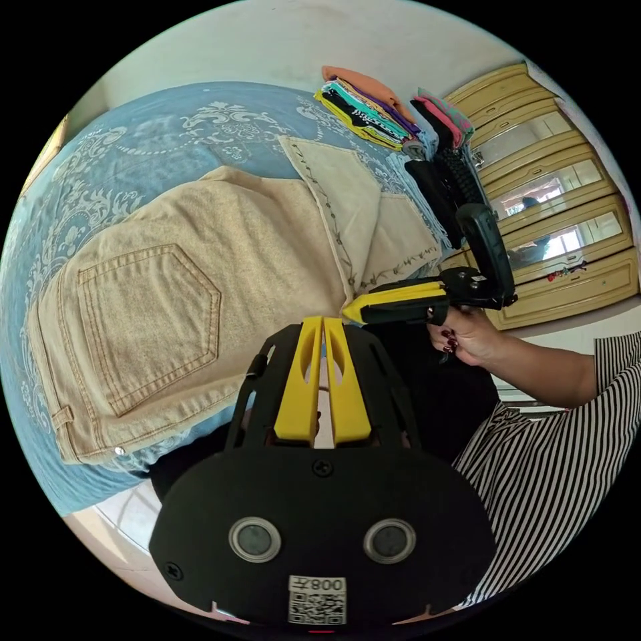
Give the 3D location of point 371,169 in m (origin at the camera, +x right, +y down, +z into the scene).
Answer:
(0.192, -0.630, 0.579)

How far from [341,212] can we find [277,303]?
0.989 feet

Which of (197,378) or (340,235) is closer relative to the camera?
(197,378)

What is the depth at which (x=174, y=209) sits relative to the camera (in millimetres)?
218

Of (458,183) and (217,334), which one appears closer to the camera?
(217,334)

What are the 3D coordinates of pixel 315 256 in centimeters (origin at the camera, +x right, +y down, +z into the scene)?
(-1.6, -14.0, 35.6)

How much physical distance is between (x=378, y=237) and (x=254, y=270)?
0.359m

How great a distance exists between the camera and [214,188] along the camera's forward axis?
0.239 meters

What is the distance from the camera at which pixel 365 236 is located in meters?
0.441

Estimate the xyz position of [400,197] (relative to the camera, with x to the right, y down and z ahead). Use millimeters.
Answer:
(315, -532, 625)

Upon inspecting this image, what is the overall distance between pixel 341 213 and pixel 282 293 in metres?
0.279

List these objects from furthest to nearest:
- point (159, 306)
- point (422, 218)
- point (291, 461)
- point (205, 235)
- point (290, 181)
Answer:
point (422, 218) → point (290, 181) → point (205, 235) → point (159, 306) → point (291, 461)

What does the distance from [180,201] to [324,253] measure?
29.6cm

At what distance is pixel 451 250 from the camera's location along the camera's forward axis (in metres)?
0.737

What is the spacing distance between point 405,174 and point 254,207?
830mm

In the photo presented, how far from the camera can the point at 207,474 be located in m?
0.042

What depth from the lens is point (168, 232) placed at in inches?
8.60

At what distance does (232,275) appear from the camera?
10.53 inches

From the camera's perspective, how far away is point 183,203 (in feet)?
0.733

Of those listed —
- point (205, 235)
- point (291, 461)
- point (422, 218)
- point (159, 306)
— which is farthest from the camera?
point (422, 218)

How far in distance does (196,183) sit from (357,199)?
424 mm

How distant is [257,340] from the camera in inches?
10.75

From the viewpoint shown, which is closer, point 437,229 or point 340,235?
point 340,235
